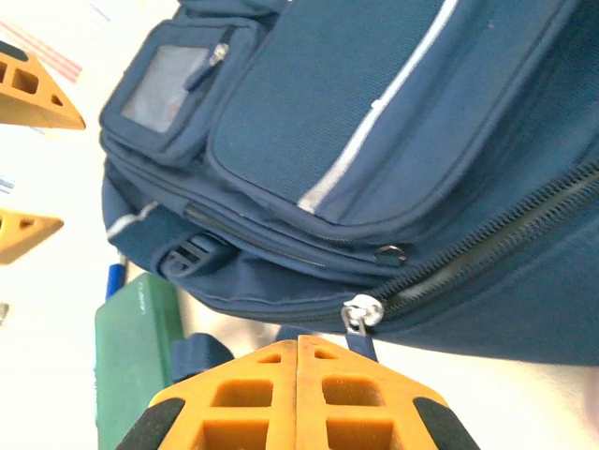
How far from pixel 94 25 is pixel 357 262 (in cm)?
71.3

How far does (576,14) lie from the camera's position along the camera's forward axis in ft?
0.464

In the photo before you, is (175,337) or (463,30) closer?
(463,30)

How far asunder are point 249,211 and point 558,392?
0.164 m

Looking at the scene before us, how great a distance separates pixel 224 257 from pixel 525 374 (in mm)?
161

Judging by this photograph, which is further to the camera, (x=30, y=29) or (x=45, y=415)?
(x=30, y=29)

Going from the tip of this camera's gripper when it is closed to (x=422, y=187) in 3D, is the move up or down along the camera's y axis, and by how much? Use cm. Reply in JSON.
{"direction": "up", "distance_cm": 4.7}

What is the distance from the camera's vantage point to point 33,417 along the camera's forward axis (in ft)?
1.098

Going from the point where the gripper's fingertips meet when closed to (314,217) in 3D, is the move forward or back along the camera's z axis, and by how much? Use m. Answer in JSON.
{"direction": "forward", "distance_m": 0.069}

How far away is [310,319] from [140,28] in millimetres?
558

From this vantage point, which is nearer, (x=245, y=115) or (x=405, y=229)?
(x=405, y=229)

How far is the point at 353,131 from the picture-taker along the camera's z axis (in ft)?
0.555

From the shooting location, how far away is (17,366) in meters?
0.380

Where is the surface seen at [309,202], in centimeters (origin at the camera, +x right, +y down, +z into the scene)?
(0.5, -0.9, 16.6)

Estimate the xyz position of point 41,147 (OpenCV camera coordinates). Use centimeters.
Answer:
(-40.5, -11.9, 57.8)

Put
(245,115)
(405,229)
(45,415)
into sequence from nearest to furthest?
1. (405,229)
2. (245,115)
3. (45,415)

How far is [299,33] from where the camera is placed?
216mm

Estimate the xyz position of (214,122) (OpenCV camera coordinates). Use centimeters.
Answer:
(-5.0, -6.1, 22.4)

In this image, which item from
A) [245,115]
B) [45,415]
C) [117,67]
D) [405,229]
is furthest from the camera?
[117,67]

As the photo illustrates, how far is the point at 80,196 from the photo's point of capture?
0.448 metres

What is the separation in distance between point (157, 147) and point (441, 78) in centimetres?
19.0

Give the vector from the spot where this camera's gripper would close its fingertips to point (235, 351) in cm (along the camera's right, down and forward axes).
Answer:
(-4.2, 5.3, 15.5)

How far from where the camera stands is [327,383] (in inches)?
2.80

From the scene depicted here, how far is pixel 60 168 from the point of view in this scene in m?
0.511

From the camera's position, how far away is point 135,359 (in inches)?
10.36

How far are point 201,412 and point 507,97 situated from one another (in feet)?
0.486

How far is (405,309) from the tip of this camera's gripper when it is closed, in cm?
5.4
